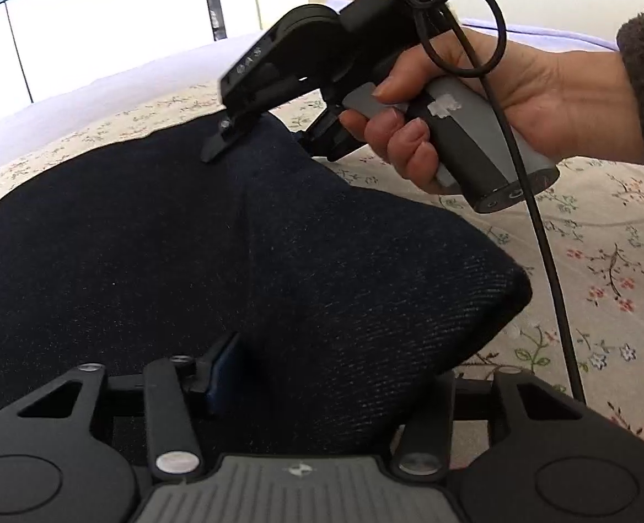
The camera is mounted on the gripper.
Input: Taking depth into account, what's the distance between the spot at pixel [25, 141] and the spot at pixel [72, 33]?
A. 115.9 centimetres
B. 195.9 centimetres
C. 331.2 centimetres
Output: A
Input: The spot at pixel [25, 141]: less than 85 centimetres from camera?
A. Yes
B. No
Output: A
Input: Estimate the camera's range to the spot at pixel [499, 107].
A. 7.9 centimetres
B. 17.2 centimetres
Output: B
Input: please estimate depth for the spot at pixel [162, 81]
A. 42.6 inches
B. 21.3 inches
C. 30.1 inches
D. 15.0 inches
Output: C
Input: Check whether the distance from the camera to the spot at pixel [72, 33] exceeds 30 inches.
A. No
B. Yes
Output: B
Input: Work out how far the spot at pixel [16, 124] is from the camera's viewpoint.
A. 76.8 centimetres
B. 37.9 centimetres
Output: A
